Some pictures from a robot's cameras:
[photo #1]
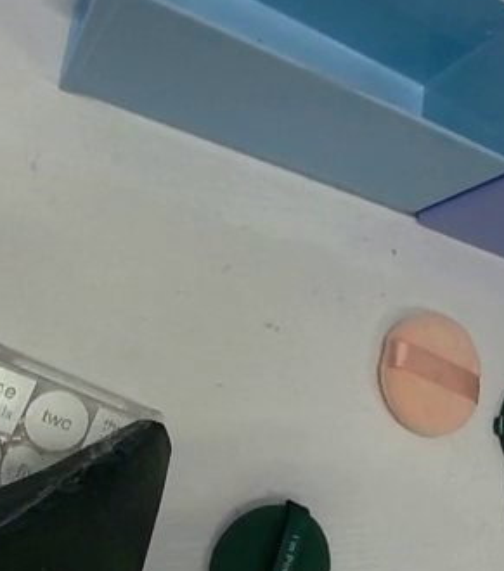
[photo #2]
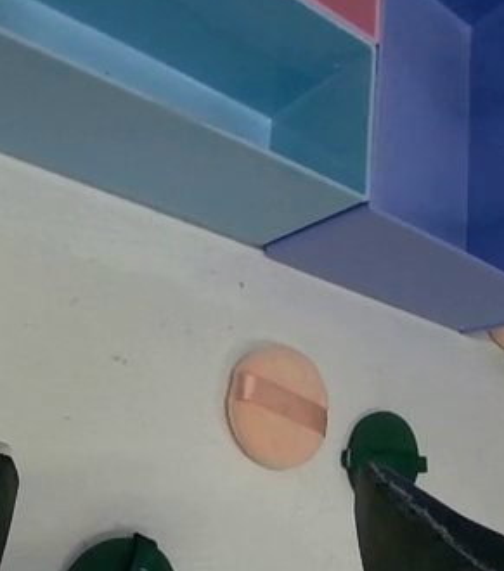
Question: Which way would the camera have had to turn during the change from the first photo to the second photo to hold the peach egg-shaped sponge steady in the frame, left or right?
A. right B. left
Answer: B.

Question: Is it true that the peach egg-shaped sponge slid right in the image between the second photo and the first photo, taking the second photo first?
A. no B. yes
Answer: B.

